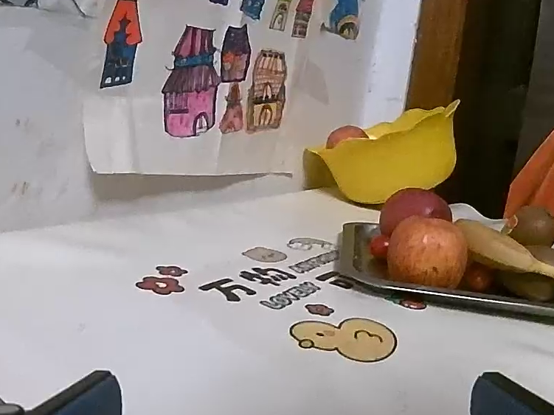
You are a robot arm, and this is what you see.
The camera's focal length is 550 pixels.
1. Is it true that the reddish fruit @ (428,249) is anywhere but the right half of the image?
No.
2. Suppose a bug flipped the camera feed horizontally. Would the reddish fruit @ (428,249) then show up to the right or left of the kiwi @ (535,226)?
Right.
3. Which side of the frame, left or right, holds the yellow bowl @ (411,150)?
Right.
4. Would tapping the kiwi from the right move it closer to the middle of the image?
Yes.
